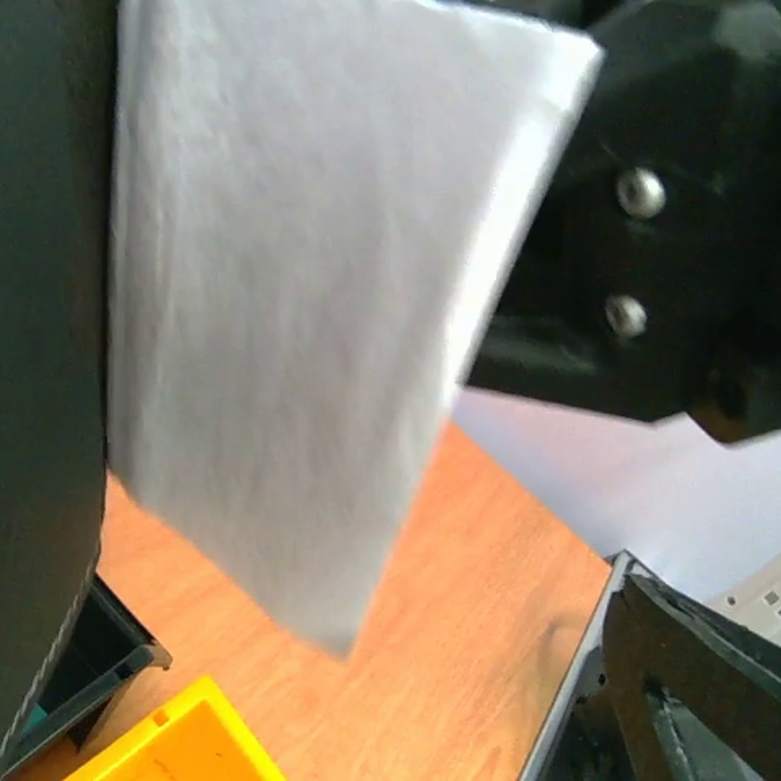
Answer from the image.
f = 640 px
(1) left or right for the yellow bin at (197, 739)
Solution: I'd say left.
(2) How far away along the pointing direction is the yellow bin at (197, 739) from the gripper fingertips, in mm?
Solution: 140 mm along the approach axis.
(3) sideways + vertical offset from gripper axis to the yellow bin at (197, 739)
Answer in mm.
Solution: Shift 56 mm to the left and 231 mm down.
